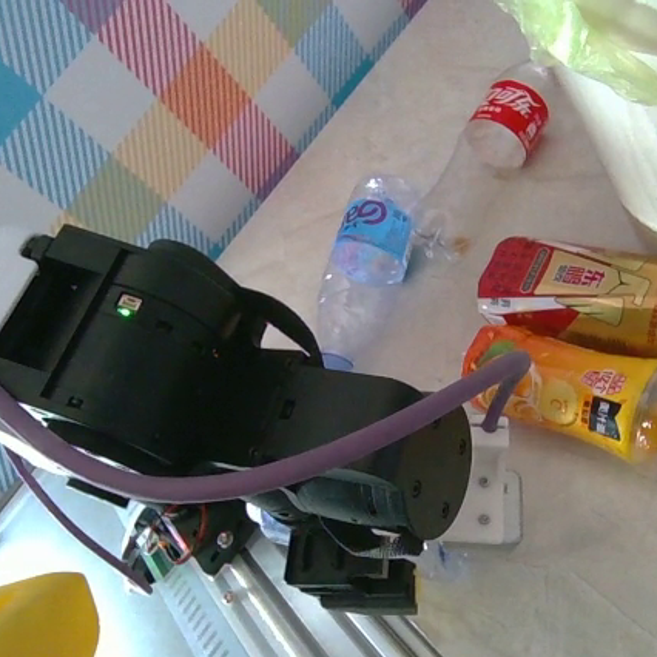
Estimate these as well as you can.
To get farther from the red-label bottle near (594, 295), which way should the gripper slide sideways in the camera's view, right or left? left
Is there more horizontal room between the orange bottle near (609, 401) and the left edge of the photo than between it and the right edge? yes
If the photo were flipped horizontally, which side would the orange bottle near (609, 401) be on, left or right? left
